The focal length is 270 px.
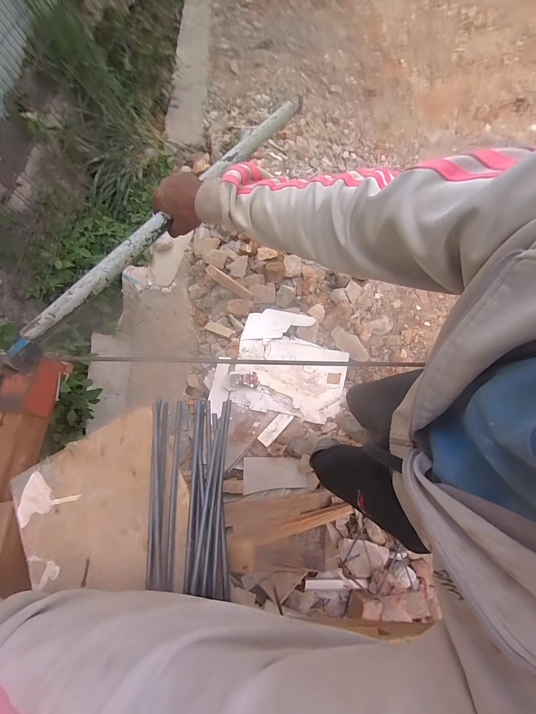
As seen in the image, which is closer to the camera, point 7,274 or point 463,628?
point 463,628

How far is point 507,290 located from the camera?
20.0 cm

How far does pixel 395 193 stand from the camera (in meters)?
0.279

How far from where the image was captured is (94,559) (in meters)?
0.307

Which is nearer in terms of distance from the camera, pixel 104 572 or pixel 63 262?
pixel 104 572

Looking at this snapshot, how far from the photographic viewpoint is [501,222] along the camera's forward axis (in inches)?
8.52

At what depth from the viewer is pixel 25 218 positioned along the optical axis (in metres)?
1.682

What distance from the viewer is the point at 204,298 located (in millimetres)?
1645

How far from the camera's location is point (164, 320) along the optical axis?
1587mm

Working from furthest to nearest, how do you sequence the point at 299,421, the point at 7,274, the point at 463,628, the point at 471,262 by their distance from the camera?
the point at 7,274 > the point at 299,421 > the point at 471,262 > the point at 463,628

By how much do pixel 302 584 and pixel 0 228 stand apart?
2340 mm

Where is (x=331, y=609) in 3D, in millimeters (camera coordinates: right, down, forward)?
(234, 942, 993)

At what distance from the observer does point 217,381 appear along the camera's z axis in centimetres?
137.8

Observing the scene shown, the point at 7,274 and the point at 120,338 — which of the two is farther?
the point at 120,338

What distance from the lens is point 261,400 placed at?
4.456 feet

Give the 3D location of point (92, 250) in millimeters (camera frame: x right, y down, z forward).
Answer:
(-1257, -755, 1934)

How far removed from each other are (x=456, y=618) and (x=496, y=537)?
0.213ft

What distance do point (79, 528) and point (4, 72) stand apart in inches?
109.07

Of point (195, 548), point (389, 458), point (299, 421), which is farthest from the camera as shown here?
point (299, 421)

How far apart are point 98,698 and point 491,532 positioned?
0.919 ft

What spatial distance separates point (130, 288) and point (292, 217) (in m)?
1.628

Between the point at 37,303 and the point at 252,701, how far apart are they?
84.24 inches

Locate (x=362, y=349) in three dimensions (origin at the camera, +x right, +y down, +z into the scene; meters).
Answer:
(0.495, -0.036, 1.455)
